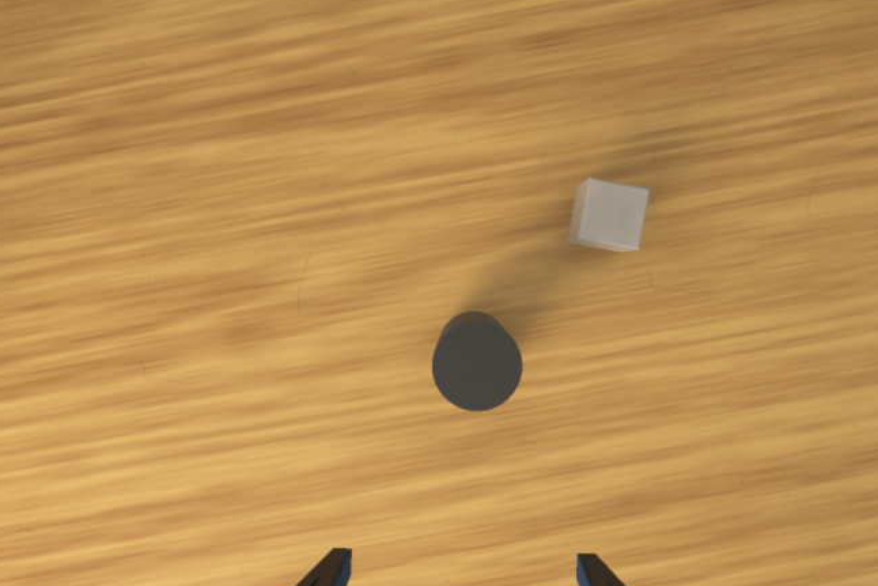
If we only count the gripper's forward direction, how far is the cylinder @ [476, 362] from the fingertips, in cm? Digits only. 10.6
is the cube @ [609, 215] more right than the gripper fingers Yes
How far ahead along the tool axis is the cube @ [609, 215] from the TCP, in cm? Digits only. 14.2
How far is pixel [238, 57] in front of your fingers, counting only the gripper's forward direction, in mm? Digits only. 169
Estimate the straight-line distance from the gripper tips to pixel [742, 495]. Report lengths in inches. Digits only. 9.4
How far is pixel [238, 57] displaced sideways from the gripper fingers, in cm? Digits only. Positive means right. -12.2
